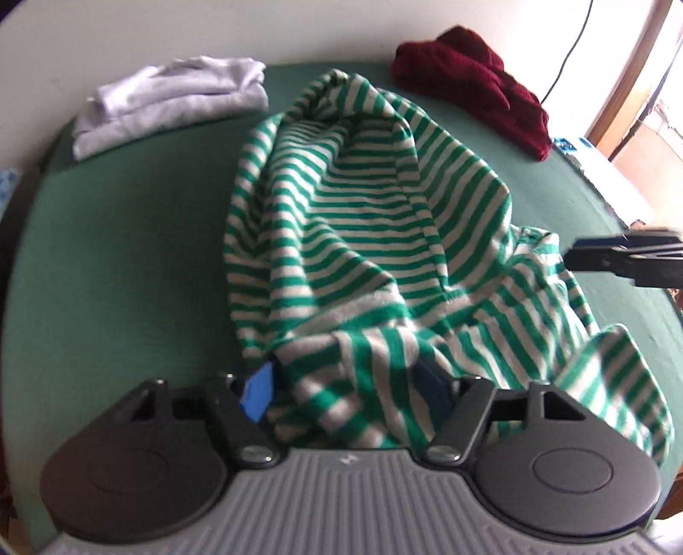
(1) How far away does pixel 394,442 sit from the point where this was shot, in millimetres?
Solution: 137 millimetres
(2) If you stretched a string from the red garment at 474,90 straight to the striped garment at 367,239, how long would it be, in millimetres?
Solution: 361 millimetres
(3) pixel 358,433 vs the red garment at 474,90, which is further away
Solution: the red garment at 474,90
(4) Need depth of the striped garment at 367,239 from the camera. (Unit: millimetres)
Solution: 231 millimetres
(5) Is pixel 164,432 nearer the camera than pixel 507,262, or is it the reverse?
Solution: pixel 164,432
